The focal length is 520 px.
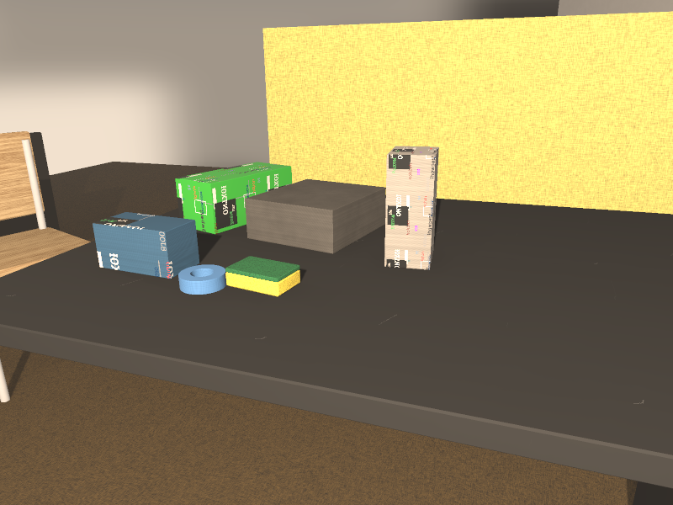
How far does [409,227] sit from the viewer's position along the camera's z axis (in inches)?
29.65

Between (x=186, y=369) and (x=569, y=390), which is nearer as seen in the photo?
(x=569, y=390)

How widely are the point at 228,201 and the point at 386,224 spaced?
33.9cm

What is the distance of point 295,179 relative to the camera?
154.0 centimetres

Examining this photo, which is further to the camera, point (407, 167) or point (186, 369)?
point (407, 167)

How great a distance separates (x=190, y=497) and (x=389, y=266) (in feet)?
3.235

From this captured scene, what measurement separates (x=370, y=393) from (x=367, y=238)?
466 millimetres

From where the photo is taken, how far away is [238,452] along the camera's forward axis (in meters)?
1.544

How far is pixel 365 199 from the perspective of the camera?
907 millimetres

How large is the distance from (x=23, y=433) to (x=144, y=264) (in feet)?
4.101

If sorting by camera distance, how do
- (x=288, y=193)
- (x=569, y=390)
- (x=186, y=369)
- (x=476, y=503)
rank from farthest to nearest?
(x=476, y=503)
(x=288, y=193)
(x=186, y=369)
(x=569, y=390)

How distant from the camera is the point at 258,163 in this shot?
43.79 inches

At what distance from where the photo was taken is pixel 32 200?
82.90 inches

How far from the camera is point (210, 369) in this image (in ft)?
1.714

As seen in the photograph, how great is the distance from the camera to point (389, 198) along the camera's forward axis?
0.746 meters

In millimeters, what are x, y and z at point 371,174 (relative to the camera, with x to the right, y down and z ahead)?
(97, -217, 1457)

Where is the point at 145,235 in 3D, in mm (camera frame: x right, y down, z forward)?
(-268, -24, 735)

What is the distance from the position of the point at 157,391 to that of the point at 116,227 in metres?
1.250

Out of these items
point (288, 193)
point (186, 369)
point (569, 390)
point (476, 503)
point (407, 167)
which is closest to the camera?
point (569, 390)

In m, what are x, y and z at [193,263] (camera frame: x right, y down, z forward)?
(-0.215, 0.017, 0.786)

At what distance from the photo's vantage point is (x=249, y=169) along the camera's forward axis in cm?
104.6

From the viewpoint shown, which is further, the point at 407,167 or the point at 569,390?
the point at 407,167

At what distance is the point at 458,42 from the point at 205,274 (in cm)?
90.9
